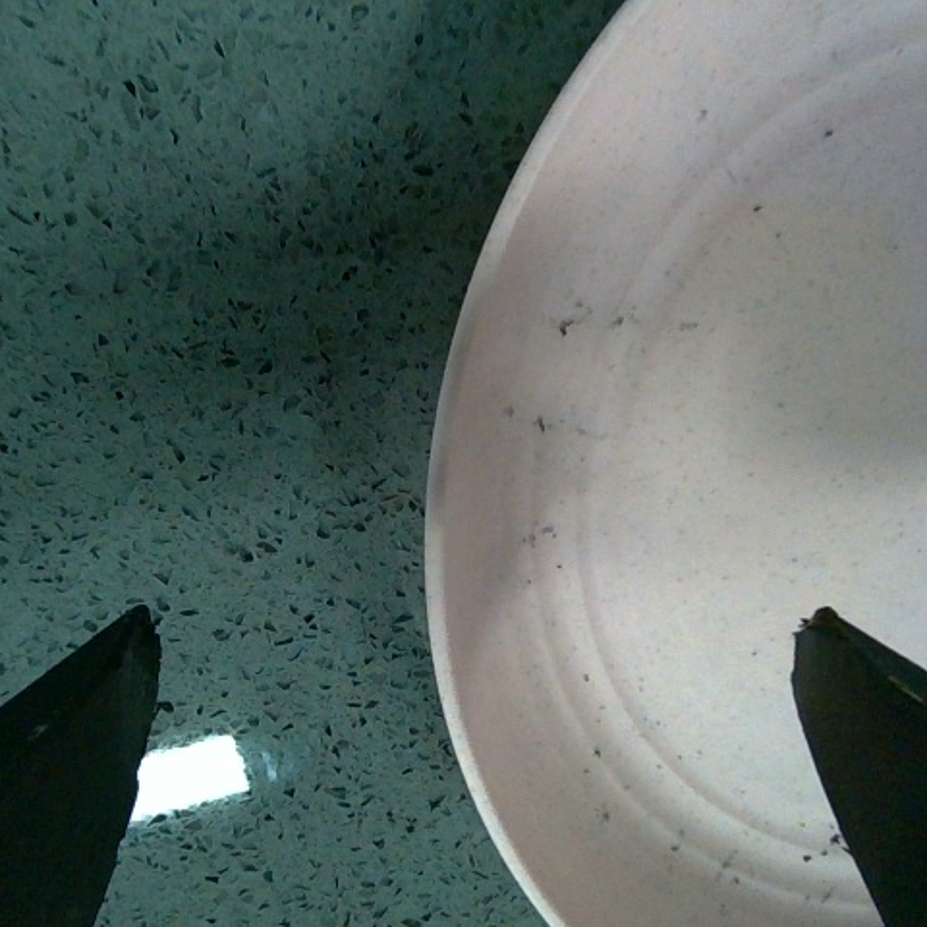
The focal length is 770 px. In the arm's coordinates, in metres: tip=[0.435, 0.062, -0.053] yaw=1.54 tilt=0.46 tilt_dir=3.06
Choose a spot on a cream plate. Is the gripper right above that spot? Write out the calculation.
Cream plate: pixel (734, 400)
Going straight down, the gripper lands at: (464, 620)
Gap right in the image ≈ 0.049 m
Gap up in the image ≈ 0.034 m
Image right, in the arm's axes = (cos(yaw), sin(yaw)) = (cos(1.54), sin(1.54)) = (0.031, 1.000)
Image up, in the arm's axes = (-sin(yaw), cos(yaw)) = (-1.000, 0.031)
Move = gap right * image right + gap up * image up = 0.049 * (0.031, 1.000) + 0.034 * (-1.000, 0.031) = (-0.032, 0.050) m
Target = tip + move = (0.435, 0.062) + (-0.032, 0.050) = (0.403, 0.112) m
Distance to move = sqrt((-0.032)^2 + 0.050^2) = 0.059 m
Lined up (within 0.02 m)? 0.059 >= 0.02, so no
